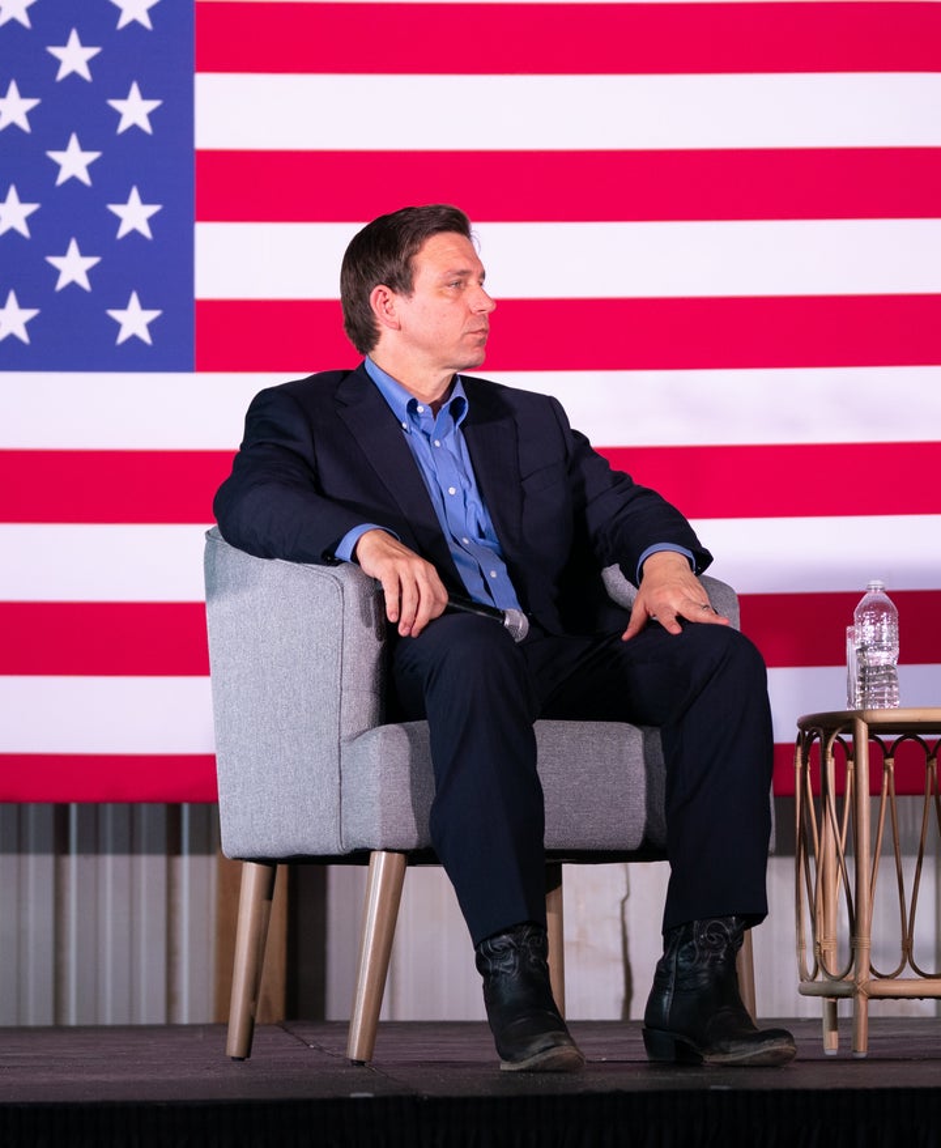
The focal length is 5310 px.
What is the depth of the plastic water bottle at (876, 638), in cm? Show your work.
Opposite edges: (872, 580), (872, 710)
Physical size ≈ 19.7 cm
Size in the image = 710 - 580 = 130 px
Depth = focal length · physical size / size in the image = 5310 · 19.7 / 130 = 804.7 cm
